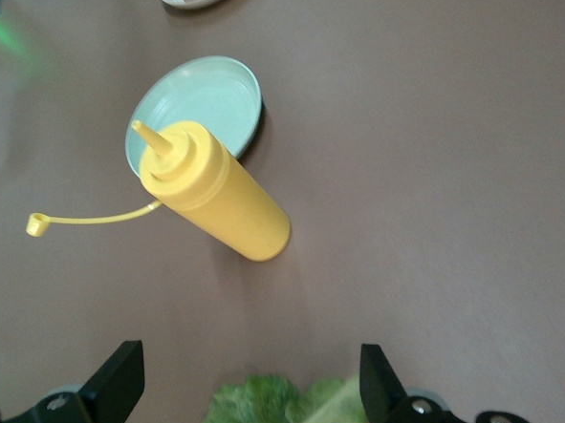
**What's the camera depth reading for the surface at [206, 383]?
a. 91 millimeters
b. 181 millimeters
c. 358 millimeters
d. 46 millimeters**
c.

**Verify: the surface at [355, 35] has smaller depth from the camera than the surface at [179, 200].
a. Yes
b. No**
b.

**Which lies at a shorter distance from the camera: the surface at [50, 77] or the surface at [302, 287]?
a. the surface at [50, 77]
b. the surface at [302, 287]**
b.

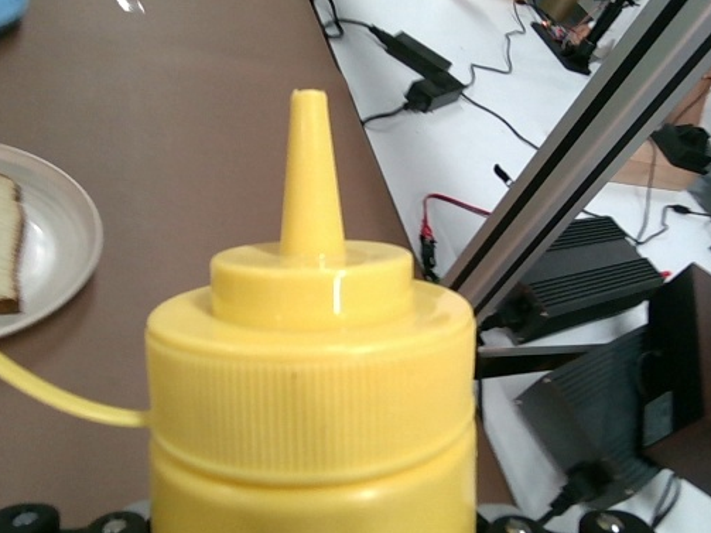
**What's the camera depth reading for the surface at [583, 109]?
a. 741 millimeters
b. 508 millimeters
c. 1082 millimeters
d. 348 millimeters**
d.

**Verify: the surface at [673, 317] has smaller depth from the camera than the surface at [106, 311].
a. No
b. Yes**
a.

**Which lies at a shorter distance from the camera: the surface at [352, 366] or the surface at [614, 314]?
a. the surface at [614, 314]
b. the surface at [352, 366]**
b.

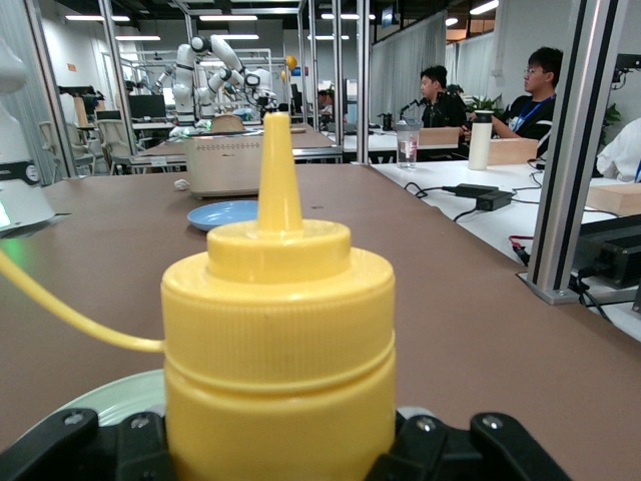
**What's the camera depth reading for the surface at [595, 407]?
a. 728 millimeters
b. 337 millimeters
c. 155 millimeters**
b.

**Verify: the surface at [423, 328] has smaller depth from the camera than the surface at [81, 272].
a. No
b. Yes**
b.

**Which lies at a shorter distance from the camera: the surface at [211, 433] or the surface at [74, 254]?
a. the surface at [74, 254]
b. the surface at [211, 433]**
b.

